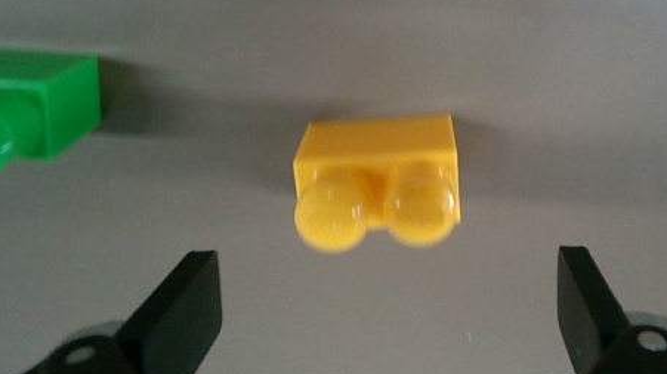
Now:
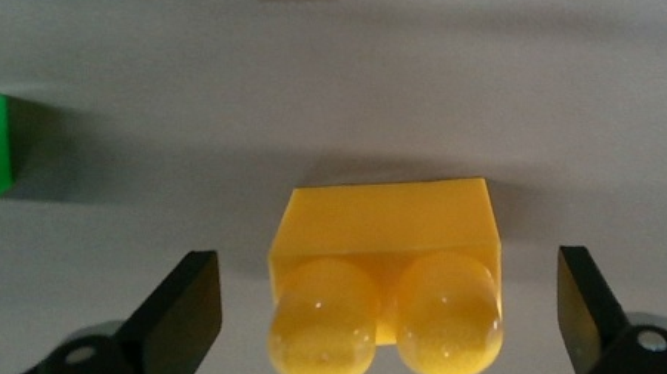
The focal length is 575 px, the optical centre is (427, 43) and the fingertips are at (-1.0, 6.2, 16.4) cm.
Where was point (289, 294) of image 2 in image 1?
[308, 188]
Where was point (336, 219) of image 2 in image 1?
[341, 140]
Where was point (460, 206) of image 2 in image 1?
[431, 131]
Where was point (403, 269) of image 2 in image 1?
[388, 173]
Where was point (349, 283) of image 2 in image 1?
[350, 182]
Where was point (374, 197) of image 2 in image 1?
[369, 127]
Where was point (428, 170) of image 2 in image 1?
[408, 107]
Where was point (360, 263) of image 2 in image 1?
[357, 169]
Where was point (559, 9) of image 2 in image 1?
out of view
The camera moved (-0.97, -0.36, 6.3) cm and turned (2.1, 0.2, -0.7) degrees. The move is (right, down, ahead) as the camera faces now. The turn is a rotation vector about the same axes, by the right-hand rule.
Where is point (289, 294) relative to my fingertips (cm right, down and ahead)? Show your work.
Match in image 1: (308, 188)
Lens distortion: small
With the camera's turn undone = (308, 188) rotated by (-2.1, -0.2, 0.7) degrees = (303, 209)
Parallax in y = 209 - 294 = -85 px
Pixels from centre = 209 - 43 = 166 px
Depth = (focal length * move down - pixels from centre * move ahead) / parallax = (575 * (-0.36) - 166 * 6.3) / (-85) = (-207 - 1045.8) / (-85) = -1252.8 / (-85) = 14.7 cm
Right of the camera = (x - centre x) * depth / focal length = (289 - 427) * 14.7 / 575 = -3.5 cm
Down from the camera = (y - centre y) * depth / focal length = (294 - 43) * 14.7 / 575 = 6.4 cm
From the fingertips = (right, down, depth) - fingertips = (-3.5, 6.4, 14.7) - (-1.0, 6.2, 16.4) = (-2.5, 0.2, -1.7) cm
Between the fingers? maybe
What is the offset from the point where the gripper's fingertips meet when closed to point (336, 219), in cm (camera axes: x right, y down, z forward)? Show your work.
Match in image 1: (341, 140)
Lens distortion: small
With the camera's turn undone = (341, 140) rotated by (-2.1, -0.2, 0.7) degrees = (337, 161)
Parallax in y = 161 - 219 = -58 px
Pixels from centre = 161 - 43 = 118 px
Depth = (focal length * move down - pixels from centre * move ahead) / parallax = (575 * (-0.36) - 118 * 6.3) / (-58) = (-207 - 743.4) / (-58) = -950.4 / (-58) = 16.4 cm
Right of the camera = (x - centre x) * depth / focal length = (336 - 427) * 16.4 / 575 = -2.6 cm
Down from the camera = (y - centre y) * depth / focal length = (219 - 43) * 16.4 / 575 = 5.0 cm
From the fingertips = (right, down, depth) - fingertips = (-2.6, 5.0, 16.4) - (-1.0, 6.2, 16.4) = (-1.6, -1.2, 0.0) cm
Between the fingers? maybe
